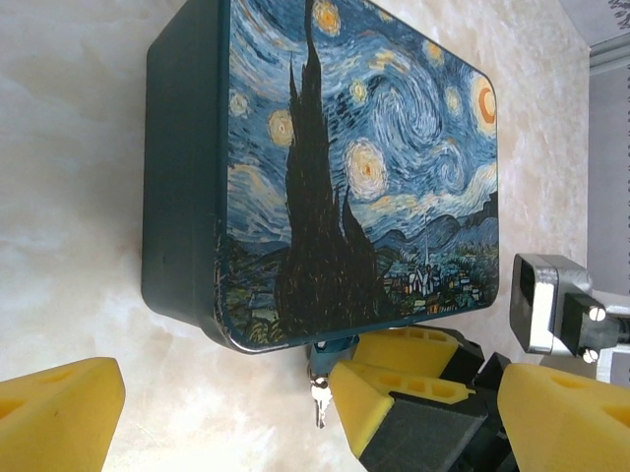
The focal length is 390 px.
(1) distance from fingertips to the painted box at [322, 206] in cm?
Solution: About 5.9 cm.
